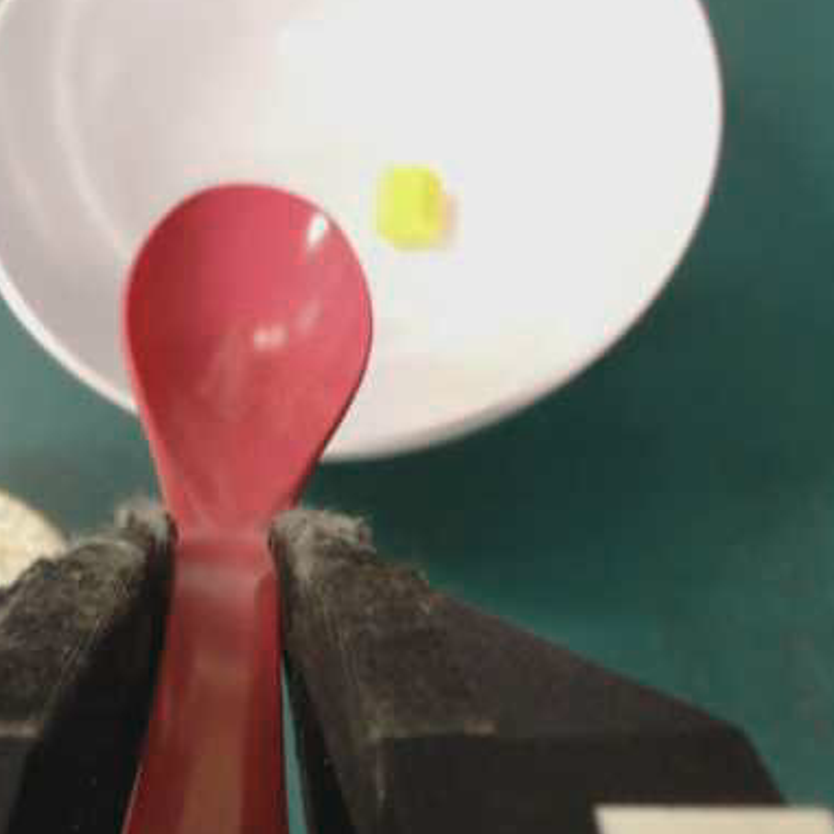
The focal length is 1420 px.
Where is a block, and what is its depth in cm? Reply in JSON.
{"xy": [412, 206], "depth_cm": 34.0}
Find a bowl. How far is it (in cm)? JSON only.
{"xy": [539, 82], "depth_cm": 33.7}
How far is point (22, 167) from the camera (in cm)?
31.2
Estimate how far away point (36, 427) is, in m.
0.358
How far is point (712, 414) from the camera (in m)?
0.341
